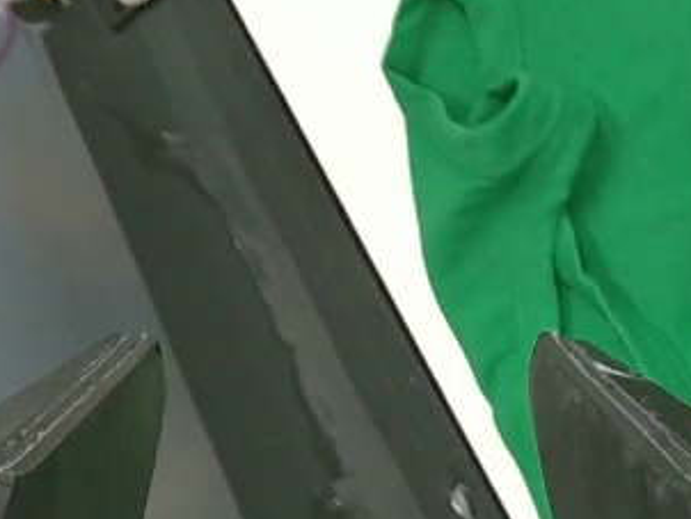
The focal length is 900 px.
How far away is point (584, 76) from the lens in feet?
1.373

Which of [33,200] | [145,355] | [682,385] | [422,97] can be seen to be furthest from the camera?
[33,200]

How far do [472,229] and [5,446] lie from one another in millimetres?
338

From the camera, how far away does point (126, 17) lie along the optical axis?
57.3cm

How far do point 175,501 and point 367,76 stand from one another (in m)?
0.261

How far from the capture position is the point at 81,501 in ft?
0.347

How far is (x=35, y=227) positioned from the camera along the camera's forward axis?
59.8 centimetres

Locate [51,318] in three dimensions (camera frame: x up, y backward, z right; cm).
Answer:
(-3.8, -58.1, -18.9)

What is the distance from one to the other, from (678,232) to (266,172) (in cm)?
22.7

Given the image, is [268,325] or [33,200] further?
[33,200]

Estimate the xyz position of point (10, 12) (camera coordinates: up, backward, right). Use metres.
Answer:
(0.177, -0.637, -0.240)

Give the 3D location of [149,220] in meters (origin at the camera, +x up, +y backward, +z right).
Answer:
(0.024, -0.548, -0.119)

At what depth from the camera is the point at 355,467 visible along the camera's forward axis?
46.0 cm

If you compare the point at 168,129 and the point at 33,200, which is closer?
the point at 168,129

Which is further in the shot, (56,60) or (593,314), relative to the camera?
(56,60)

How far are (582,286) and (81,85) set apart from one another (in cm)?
36.4

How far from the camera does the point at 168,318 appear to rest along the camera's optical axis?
1.745 ft

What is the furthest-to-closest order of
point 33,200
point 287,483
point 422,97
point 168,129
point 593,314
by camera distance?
point 33,200 → point 168,129 → point 287,483 → point 422,97 → point 593,314

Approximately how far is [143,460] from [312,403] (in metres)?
0.342

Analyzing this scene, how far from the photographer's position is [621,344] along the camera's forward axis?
393 mm

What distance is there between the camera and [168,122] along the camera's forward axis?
55.0 centimetres

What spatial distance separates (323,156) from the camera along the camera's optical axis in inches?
19.31

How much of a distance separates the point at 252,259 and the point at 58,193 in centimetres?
16.6
